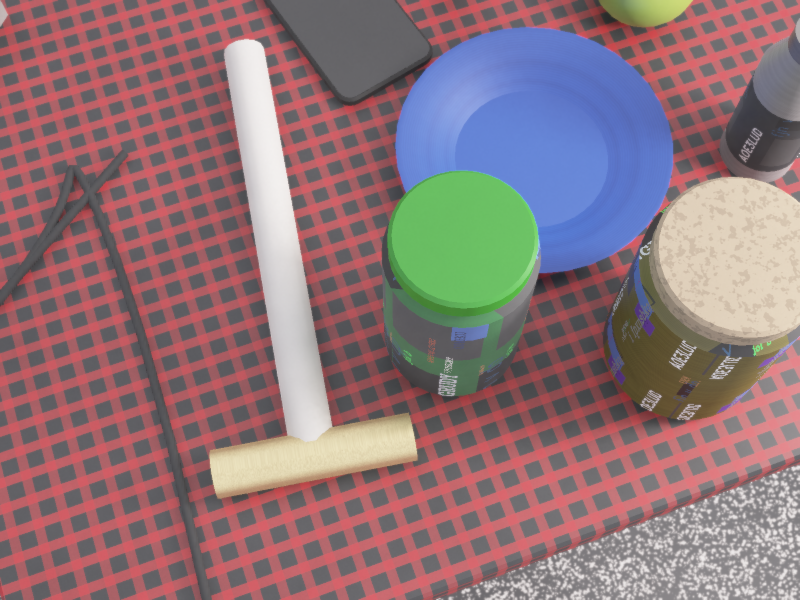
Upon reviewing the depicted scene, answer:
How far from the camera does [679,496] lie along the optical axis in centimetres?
65.8

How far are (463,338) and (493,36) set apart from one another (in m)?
0.24

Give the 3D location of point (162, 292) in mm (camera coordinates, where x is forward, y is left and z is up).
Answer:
(701, 140, 4)

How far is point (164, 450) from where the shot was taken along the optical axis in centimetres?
66.7

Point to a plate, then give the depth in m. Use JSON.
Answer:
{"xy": [545, 136], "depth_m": 0.735}

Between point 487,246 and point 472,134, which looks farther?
point 472,134

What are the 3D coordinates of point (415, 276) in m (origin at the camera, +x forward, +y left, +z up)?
(0.555, -0.007, 0.011)

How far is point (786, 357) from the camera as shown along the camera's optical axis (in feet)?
2.25

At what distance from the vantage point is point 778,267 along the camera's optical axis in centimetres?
55.9

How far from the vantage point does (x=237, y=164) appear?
2.402ft

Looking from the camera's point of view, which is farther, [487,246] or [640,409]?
[640,409]

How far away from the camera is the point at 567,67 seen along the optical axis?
2.438 feet

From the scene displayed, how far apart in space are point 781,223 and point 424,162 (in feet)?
0.75

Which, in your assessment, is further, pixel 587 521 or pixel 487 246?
pixel 587 521

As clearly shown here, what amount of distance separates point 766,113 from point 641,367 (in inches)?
6.39

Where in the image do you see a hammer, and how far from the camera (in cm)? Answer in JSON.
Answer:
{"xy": [290, 321], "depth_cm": 66.8}

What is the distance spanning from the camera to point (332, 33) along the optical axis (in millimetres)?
757

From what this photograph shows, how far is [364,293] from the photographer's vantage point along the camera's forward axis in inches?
27.61

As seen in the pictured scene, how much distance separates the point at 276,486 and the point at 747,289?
0.27 m
